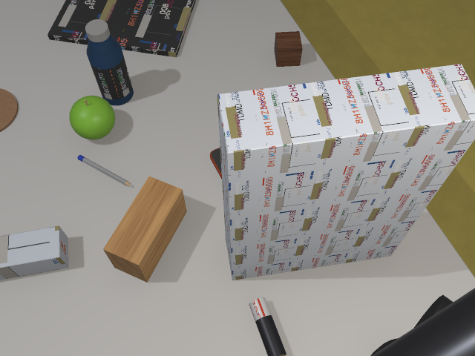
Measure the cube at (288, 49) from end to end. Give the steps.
Actual size ≈ 5.2 cm
Edge pixels: (287, 32), (289, 65)
Size in pixels = √((289 - 287)² + (65 - 32)²) = 33 px
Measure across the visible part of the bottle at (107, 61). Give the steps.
Actual size ≈ 4.8 cm
Edge pixels: (91, 67), (123, 57)
Size in pixels = √((123 - 91)² + (67 - 57)²) = 34 px
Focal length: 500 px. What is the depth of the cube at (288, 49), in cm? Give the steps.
Distance from the camera = focal length · actual size / size in pixels = 500 · 5.2 / 33 = 78.8 cm
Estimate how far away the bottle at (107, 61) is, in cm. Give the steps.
Distance from the camera = focal length · actual size / size in pixels = 500 · 4.8 / 34 = 70.6 cm
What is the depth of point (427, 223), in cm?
66.7
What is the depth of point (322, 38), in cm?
185.8
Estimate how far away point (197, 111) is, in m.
0.764
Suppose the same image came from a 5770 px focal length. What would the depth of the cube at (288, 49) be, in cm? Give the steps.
Distance from the camera = focal length · actual size / size in pixels = 5770 · 5.2 / 33 = 909.2 cm
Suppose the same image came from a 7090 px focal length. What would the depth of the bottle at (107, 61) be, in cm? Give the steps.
Distance from the camera = focal length · actual size / size in pixels = 7090 · 4.8 / 34 = 1000.9 cm
